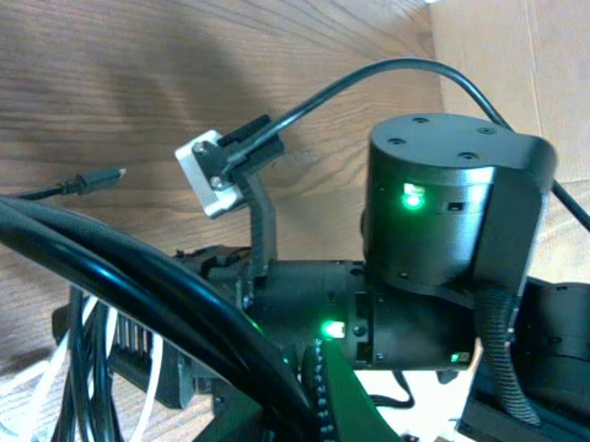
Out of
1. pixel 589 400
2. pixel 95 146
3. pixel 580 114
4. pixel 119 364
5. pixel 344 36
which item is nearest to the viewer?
pixel 589 400

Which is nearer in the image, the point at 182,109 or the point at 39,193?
the point at 39,193

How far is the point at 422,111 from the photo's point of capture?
75.4cm

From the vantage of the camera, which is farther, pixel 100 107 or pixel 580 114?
pixel 580 114

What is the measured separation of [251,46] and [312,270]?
329 millimetres

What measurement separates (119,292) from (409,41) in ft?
2.622

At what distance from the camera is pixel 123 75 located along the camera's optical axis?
32.4 centimetres

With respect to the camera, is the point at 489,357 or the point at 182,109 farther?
the point at 182,109

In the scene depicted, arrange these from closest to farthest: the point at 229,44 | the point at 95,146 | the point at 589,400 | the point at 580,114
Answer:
the point at 589,400, the point at 95,146, the point at 229,44, the point at 580,114

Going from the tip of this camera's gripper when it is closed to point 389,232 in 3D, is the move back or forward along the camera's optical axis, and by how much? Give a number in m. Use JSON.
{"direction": "forward", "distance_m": 0.056}

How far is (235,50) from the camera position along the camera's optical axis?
41.6 centimetres

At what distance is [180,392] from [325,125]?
413mm

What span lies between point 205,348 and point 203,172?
13.4 cm

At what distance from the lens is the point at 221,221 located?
0.386 meters

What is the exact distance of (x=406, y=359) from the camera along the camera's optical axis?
0.570 ft

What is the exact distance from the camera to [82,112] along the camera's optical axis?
0.978ft

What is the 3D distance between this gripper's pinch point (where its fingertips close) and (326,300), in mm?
86

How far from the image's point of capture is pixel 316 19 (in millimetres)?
527

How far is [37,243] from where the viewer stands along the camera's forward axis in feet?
0.218

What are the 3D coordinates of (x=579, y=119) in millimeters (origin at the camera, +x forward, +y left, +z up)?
(698, -507, 181)

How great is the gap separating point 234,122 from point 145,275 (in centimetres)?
35.6

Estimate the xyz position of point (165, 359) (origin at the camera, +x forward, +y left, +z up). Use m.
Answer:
(0.171, 0.056, -0.059)

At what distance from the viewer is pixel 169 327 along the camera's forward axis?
0.069 m

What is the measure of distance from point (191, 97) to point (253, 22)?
0.135 meters

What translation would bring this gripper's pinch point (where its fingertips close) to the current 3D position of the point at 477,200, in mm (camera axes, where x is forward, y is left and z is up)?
(38, -61, 41)

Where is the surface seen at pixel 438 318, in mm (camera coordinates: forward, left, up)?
(171, -62, -42)

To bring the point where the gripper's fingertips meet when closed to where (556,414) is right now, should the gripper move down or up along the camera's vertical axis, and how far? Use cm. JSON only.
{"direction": "down", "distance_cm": 3.5}
